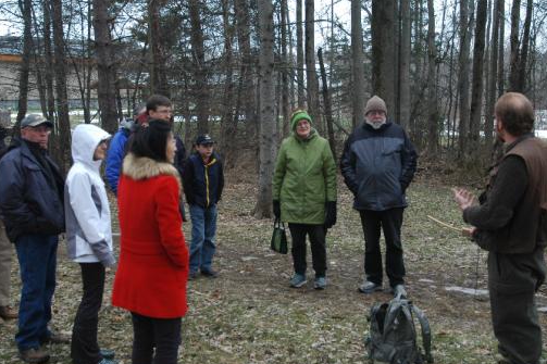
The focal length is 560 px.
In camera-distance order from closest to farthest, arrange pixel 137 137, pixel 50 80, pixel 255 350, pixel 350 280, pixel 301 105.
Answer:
1. pixel 137 137
2. pixel 255 350
3. pixel 350 280
4. pixel 50 80
5. pixel 301 105

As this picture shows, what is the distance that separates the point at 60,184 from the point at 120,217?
129 cm

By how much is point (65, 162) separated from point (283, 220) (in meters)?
12.6

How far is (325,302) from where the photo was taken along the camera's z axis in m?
6.00

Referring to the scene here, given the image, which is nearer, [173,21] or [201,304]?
[201,304]

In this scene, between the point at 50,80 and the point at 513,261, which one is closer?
the point at 513,261

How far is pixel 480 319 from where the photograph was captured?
5566 millimetres

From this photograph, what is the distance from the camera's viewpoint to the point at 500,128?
368cm

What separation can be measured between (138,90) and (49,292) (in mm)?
15788

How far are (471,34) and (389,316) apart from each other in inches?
1079

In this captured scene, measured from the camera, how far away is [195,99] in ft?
56.5

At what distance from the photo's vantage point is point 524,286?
355 centimetres

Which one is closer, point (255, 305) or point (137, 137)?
point (137, 137)

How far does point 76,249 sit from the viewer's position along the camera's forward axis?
13.1 feet

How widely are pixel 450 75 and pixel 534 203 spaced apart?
25231mm

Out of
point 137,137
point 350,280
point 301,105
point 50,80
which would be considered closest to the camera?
point 137,137

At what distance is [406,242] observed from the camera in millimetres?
9826

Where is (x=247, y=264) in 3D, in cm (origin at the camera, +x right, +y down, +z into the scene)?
(-37, 116, 781)

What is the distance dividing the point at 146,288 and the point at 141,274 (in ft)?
0.29

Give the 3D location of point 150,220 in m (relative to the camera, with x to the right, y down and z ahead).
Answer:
(-0.73, 0.23, 3.30)

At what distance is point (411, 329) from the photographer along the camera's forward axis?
4.25 metres

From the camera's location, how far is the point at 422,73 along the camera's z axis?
32230 millimetres

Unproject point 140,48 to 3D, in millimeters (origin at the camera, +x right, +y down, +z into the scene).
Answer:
(-4567, -4600, 19222)
